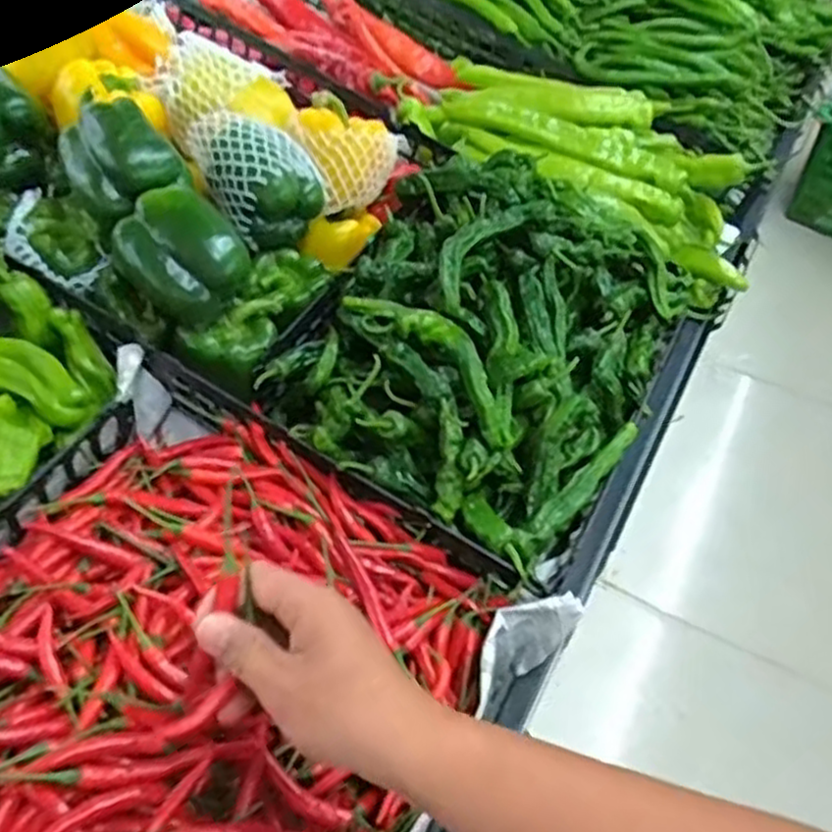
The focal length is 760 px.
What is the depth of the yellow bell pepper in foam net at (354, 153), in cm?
75.1
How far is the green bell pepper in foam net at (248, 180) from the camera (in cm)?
70.7
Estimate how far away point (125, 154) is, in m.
0.601
